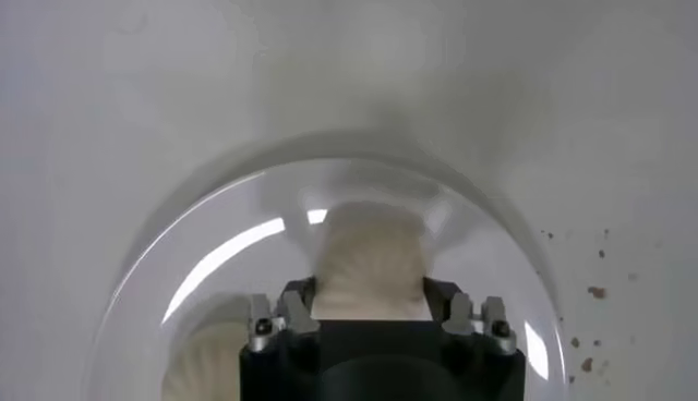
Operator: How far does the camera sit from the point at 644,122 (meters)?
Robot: 0.270
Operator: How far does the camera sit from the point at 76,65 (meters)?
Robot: 0.237
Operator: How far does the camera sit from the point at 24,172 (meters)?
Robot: 0.235
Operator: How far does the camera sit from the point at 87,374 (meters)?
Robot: 0.217
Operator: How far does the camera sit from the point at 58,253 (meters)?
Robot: 0.238
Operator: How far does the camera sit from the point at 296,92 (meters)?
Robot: 0.249
